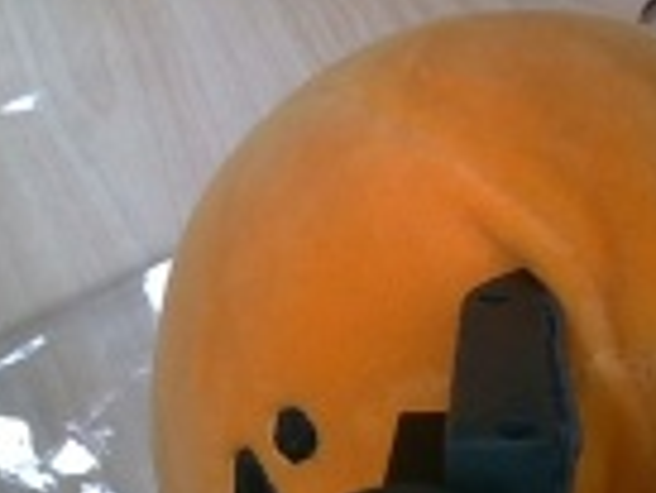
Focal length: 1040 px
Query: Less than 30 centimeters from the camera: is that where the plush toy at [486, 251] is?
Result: yes
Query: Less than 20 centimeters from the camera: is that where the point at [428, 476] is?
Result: yes
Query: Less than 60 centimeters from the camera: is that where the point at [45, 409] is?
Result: yes
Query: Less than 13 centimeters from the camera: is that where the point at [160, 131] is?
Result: no
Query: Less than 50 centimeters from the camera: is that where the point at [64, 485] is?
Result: yes
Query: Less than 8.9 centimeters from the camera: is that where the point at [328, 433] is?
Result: no
